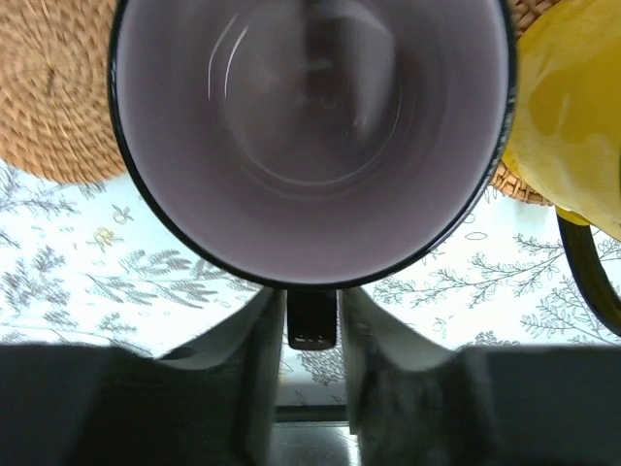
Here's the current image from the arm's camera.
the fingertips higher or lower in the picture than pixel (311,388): higher
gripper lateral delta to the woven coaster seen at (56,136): 11.6 cm left
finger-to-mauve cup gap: 6.0 cm
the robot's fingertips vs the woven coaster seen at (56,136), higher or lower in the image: lower
